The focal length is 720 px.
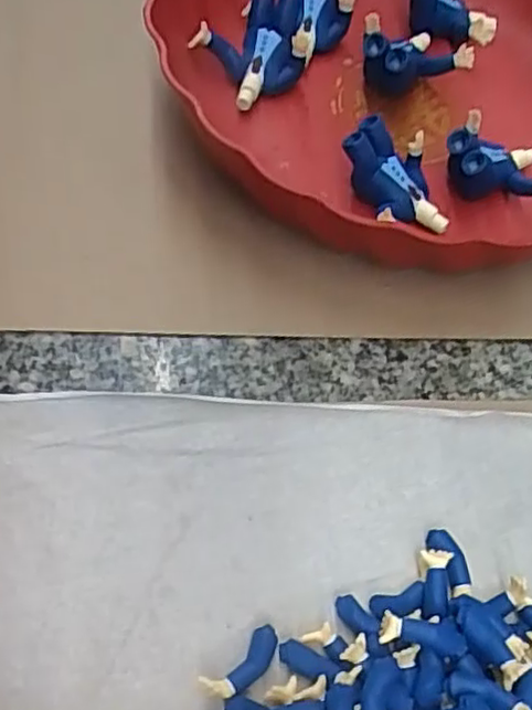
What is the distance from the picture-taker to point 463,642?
223 mm

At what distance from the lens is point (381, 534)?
0.259 meters

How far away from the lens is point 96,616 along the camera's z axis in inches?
9.27

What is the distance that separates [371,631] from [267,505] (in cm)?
6.0

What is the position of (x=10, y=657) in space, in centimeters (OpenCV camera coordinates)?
(-8.3, 9.9, 22.6)

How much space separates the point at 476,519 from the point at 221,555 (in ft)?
0.323

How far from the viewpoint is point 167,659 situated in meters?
0.229

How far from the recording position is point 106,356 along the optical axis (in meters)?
0.286

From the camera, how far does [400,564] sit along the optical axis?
0.253m

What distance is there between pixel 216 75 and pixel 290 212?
0.107 meters

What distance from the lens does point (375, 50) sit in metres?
0.356

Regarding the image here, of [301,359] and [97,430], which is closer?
[97,430]

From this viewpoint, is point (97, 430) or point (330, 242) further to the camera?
point (330, 242)

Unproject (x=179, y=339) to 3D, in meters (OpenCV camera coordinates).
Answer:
(-0.034, -0.005, 0.294)

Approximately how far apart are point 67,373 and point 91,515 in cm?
5.7

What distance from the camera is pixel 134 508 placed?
25.7cm

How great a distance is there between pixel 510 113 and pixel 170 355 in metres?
0.229

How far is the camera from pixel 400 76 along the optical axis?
0.371m

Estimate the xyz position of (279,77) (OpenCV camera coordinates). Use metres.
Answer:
(0.007, -0.129, 0.364)

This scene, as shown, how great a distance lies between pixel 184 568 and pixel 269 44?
25.0 centimetres

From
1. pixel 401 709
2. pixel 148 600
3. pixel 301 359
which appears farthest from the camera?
pixel 301 359

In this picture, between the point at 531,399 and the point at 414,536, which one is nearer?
the point at 414,536

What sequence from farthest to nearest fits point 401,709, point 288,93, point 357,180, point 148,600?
1. point 288,93
2. point 357,180
3. point 148,600
4. point 401,709
